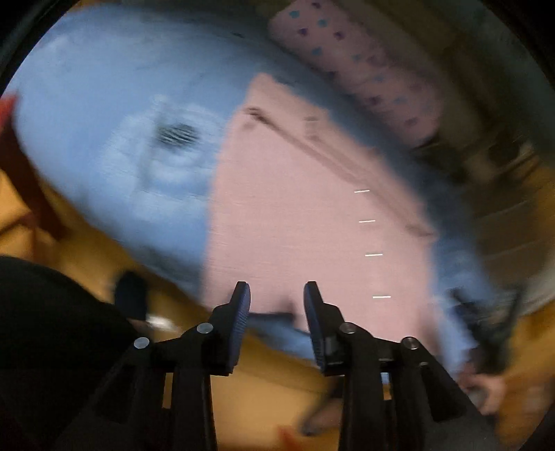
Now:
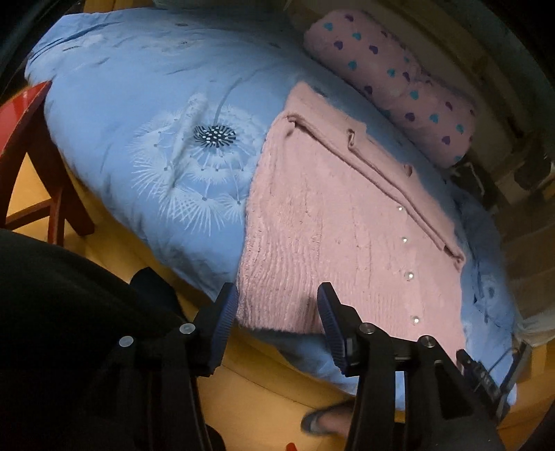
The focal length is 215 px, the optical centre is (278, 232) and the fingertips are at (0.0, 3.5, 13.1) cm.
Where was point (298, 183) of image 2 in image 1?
[259, 175]
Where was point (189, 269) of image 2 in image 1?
[163, 265]
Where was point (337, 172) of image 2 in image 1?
[299, 161]
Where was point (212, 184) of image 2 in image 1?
[176, 184]
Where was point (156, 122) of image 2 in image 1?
[120, 127]
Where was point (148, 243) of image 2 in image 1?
[123, 245]
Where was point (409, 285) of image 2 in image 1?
[375, 265]
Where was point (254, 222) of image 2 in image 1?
[219, 218]
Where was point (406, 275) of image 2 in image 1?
[371, 256]
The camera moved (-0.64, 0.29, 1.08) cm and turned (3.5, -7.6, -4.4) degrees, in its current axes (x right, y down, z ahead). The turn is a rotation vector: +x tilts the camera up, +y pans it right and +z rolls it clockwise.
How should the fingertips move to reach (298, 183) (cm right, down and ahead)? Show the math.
Match in image 1: (259, 175)
Lens distortion: small
With the camera's turn undone = (259, 175) rotated by (-3.5, 7.6, 4.4) degrees = (291, 189)
Shift in x = 291 - 298 = -7 px, too small to triangulate
Estimated depth ≈ 21.2 cm
Right of the camera ≈ 2.0 cm
Down from the camera ≈ -5.0 cm
Offset = (right, down, depth) - fingertips = (2.0, -5.0, 21.2) - (0.0, 3.5, 13.1) = (2.0, -8.5, 8.1) cm
Would closing now pinch that exact spot? no
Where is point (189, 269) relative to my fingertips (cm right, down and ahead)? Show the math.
Match in image 1: (163, 265)
Lens distortion: too large to triangulate
Estimated depth ≈ 14.0 cm
Right of the camera ≈ -6.2 cm
Down from the camera ≈ 2.6 cm
Offset = (right, down, depth) - fingertips = (-6.2, 2.6, 14.0) - (0.0, 3.5, 13.1) = (-6.2, -0.9, 0.9) cm
Would closing now pinch that exact spot? no
